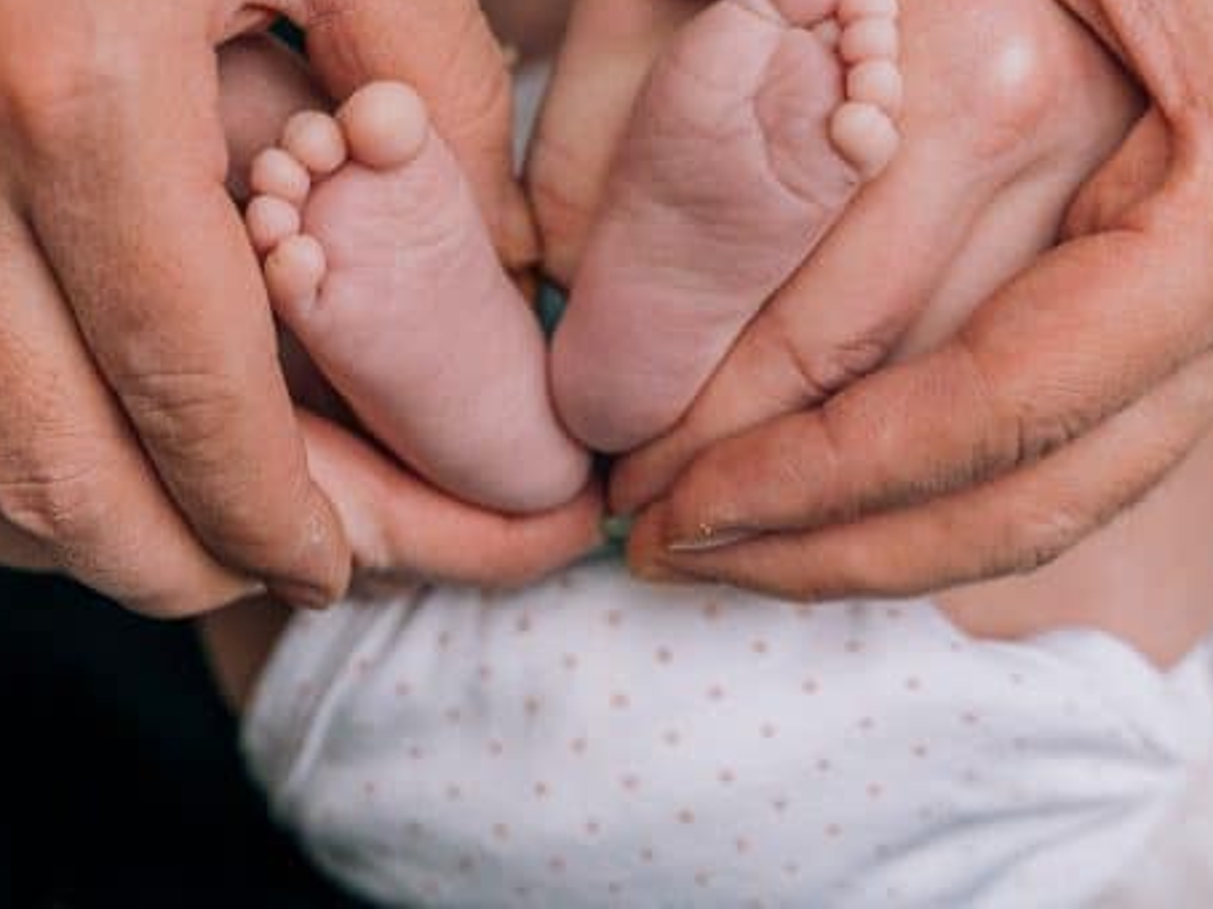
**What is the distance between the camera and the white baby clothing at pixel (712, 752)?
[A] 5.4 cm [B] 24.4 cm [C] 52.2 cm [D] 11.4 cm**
C

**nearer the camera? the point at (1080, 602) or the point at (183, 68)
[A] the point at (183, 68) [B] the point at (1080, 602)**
A

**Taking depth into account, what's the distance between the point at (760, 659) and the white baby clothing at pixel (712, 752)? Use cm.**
1.9 cm

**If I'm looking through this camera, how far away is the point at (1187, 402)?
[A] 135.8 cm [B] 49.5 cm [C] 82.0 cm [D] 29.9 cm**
B

